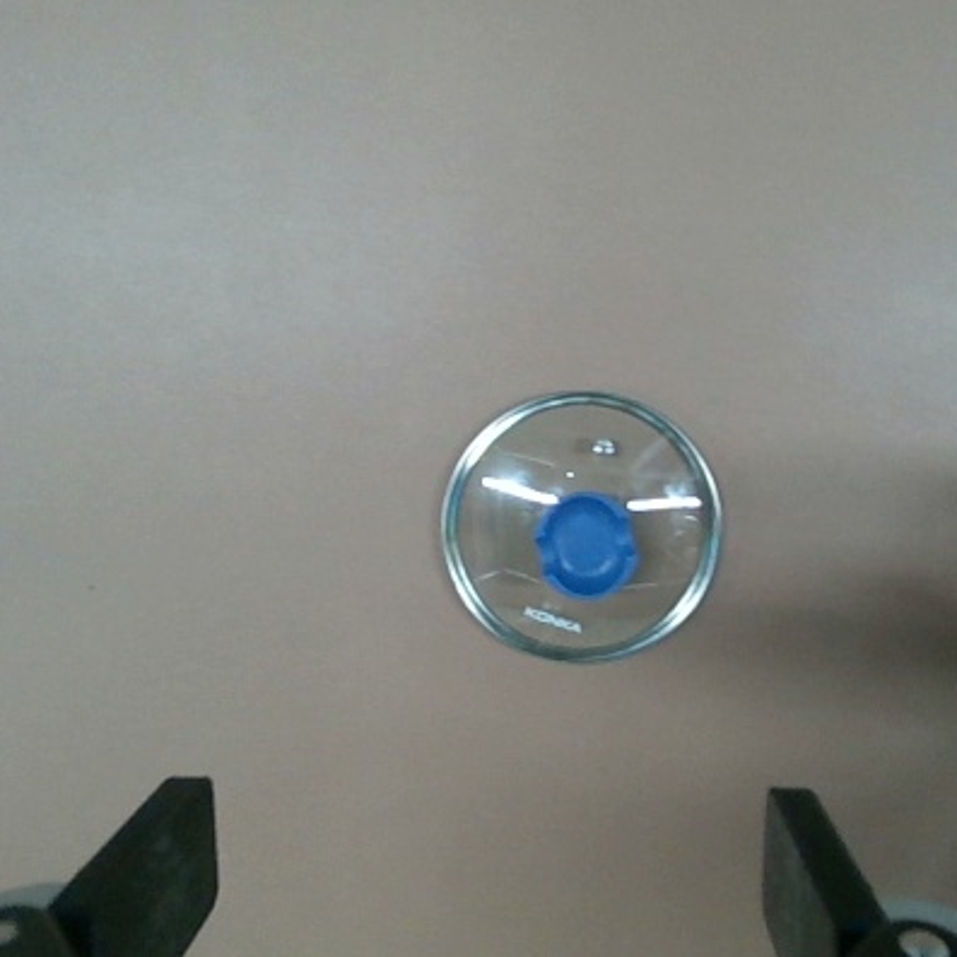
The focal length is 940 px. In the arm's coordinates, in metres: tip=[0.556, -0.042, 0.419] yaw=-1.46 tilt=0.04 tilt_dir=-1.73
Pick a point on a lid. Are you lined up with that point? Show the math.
Lid: at (582, 519)
Going straight down, the gripper lands at: (511, 521)
Gap right in the image ≈ 0.041 m
Gap up in the image ≈ 0.008 m
Image right, in the arm's axes = (cos(yaw), sin(yaw)) = (cos(-1.46), sin(-1.46)) = (0.111, -0.994)
Image up, in the arm's axes = (-sin(yaw), cos(yaw)) = (0.994, 0.111)
Move = gap right · image right + gap up · image up = 0.041 · (0.111, -0.994) + 0.008 · (0.994, 0.111) = (0.013, -0.040) m
Goal = tip + move = (0.556, -0.042) + (0.013, -0.040) = (0.569, -0.082) m
Distance to move = √(0.013² + (-0.040)²) = 0.042 m
Lined up (within 0.02 m)? 0.042 ≥ 0.02, so no
